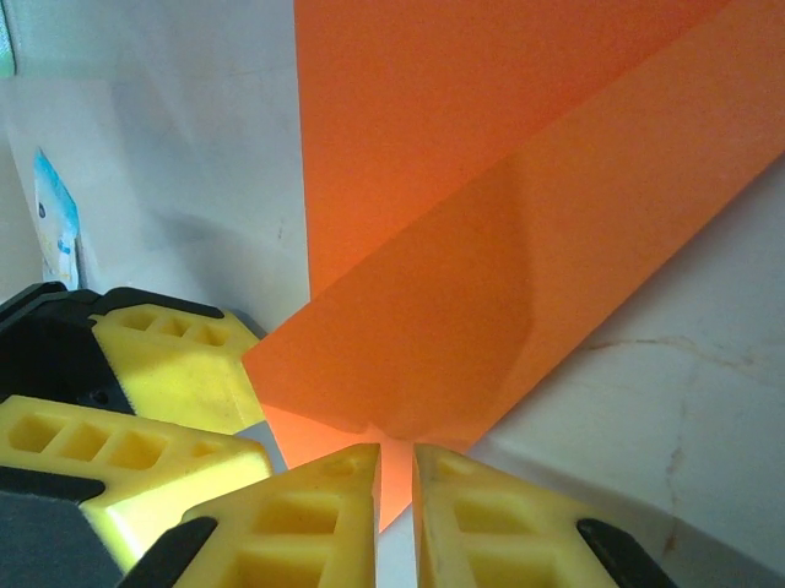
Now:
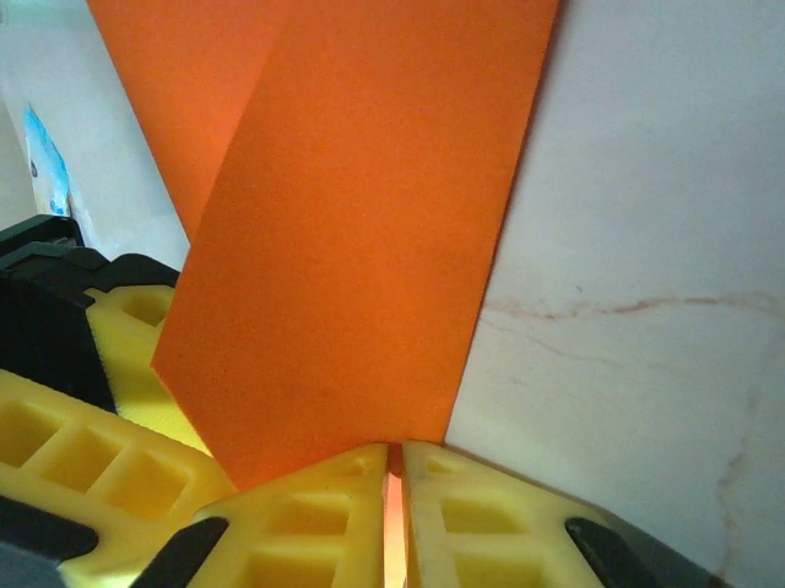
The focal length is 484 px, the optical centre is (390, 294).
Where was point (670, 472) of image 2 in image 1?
[633, 465]
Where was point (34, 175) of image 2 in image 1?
[42, 216]
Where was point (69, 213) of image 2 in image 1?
[76, 252]
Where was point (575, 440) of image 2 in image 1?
[564, 446]
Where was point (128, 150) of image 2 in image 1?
[154, 200]
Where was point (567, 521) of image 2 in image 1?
on the gripper
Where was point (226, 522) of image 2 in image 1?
on the gripper
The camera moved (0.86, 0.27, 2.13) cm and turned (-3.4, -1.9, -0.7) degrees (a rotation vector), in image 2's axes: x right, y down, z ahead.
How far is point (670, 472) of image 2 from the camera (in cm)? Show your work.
In image 1: (633, 465)
Lens distortion: small
With the camera's turn undone = (633, 465) rotated by (3.4, 1.9, 0.7) degrees = (647, 439)
Parallax in y = 439 - 472 = -33 px
Pixels from centre = 439 - 294 = 145 px
Depth = (focal length * move down - pixels from centre * move ahead) / parallax = (484 * 0.27 - 145 * 2.13) / (-33) = (130.68 - 308.85) / (-33) = -178.17 / (-33) = 5.4 cm
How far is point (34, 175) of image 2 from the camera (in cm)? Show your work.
In image 1: (42, 216)
Lens distortion: small
With the camera's turn undone = (42, 216) rotated by (3.4, 1.9, 0.7) degrees = (63, 184)
Parallax in x = 63 - 34 = 29 px
Pixels from centre = 63 - 390 = -327 px
Depth = (focal length * move right - pixels from centre * move ahead) / parallax = (484 * 0.86 - (-327) * 2.13) / 29 = (416.24 - (-696.51)) / 29 = 1112.75 / 29 = 38.4 cm
